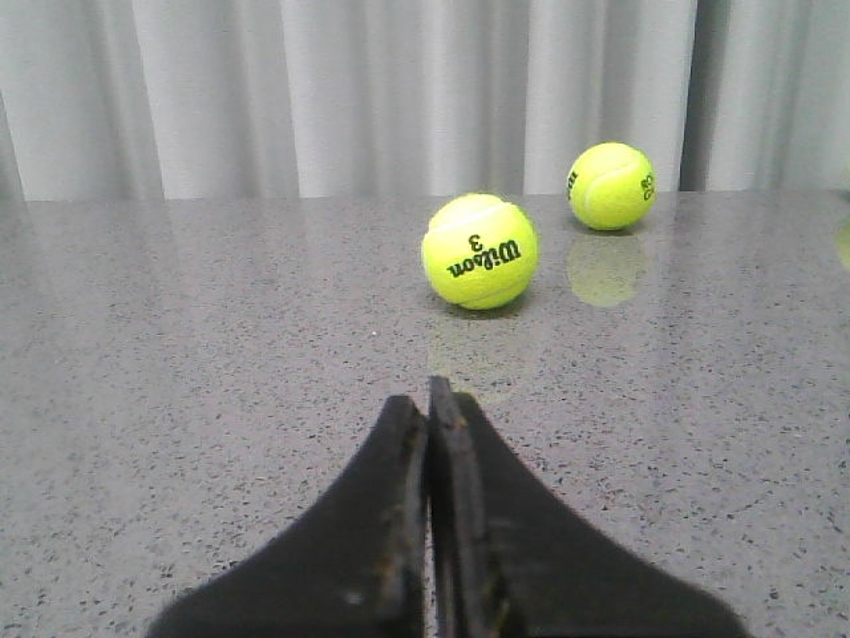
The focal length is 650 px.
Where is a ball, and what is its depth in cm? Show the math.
Location: (480, 242)
Edge pixels: (459, 304), (500, 199)
Size in the image = √((500 − 459)² + (304 − 199)²) = 113 px
Real size ≈ 6.8 cm
Depth = focal length × real size ÷ size in the image = 650 × 6.8 ÷ 113 = 39.1 cm
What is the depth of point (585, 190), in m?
0.517
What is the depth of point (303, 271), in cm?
49.4
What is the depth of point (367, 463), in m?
0.093
